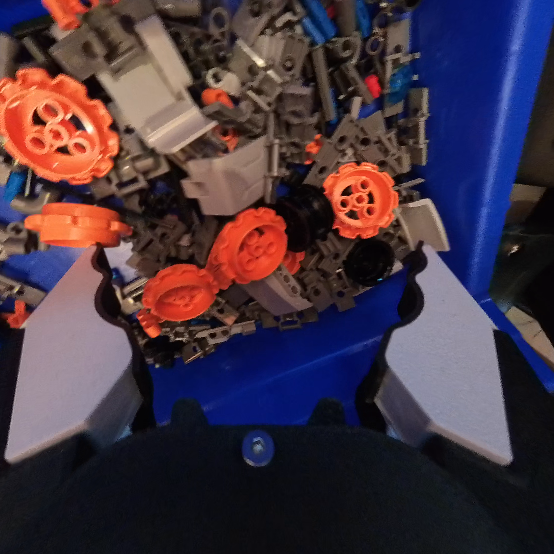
Prompt: Find the depth of pixel [412, 222]. Report lengths in inches. Just the number.
Response: 6.6

Prompt: What's the front-to-back distance from pixel [109, 366] to pixel [337, 301], relative to the camera? Report lengths in inches. Just the number.
Response: 4.6

Prompt: So how far away from us is pixel [530, 299] in this picture? Report lengths in inches. Just the number.
Response: 11.4

Prompt: in the picture how much farther away pixel [211, 347] is than pixel [413, 376]
Report lengths in inches. Just the number.
Response: 4.6

Prompt: At what distance from the camera does pixel [321, 326] appear? Report lengths in inches. Just the number.
Response: 7.3

Prompt: For the log: distance between pixel [337, 301] and pixel [321, 326]? Report lengths in inches. Just the number.
Response: 0.8

Prompt: How much is the distance from pixel [413, 376] to pixel [412, 222]? Report lengths in inches. Just the number.
Response: 4.8

Prompt: How far is it from pixel [109, 366] over to pixel [211, 347]? Report lengths in inches. Just the number.
Response: 4.8

